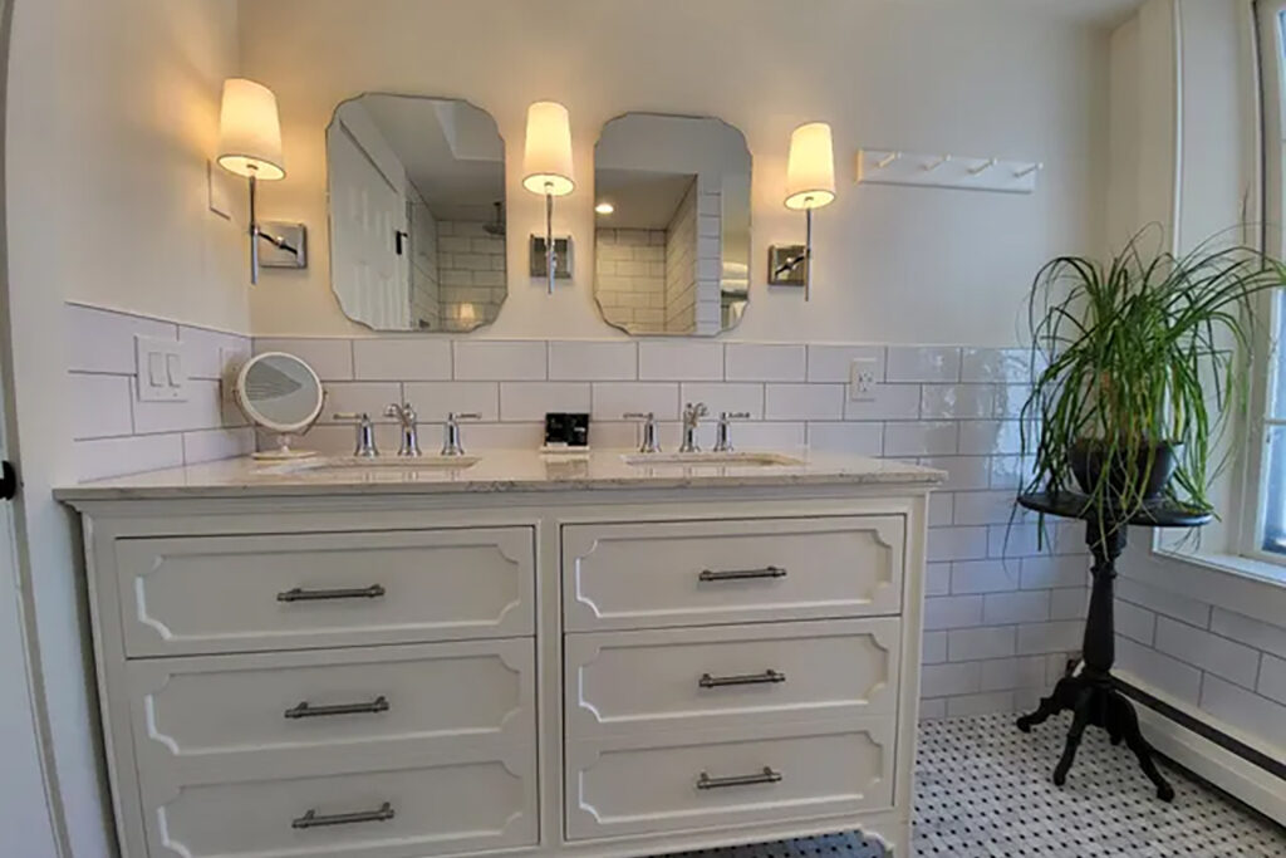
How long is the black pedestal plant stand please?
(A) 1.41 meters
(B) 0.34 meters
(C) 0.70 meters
C

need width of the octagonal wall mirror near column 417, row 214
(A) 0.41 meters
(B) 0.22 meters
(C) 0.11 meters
A

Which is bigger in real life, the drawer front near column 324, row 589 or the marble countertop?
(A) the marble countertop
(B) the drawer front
A

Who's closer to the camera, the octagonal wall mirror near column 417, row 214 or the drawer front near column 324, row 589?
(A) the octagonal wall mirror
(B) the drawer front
B

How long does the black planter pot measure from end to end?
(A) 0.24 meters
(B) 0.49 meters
A

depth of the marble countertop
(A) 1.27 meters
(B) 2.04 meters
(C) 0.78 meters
A

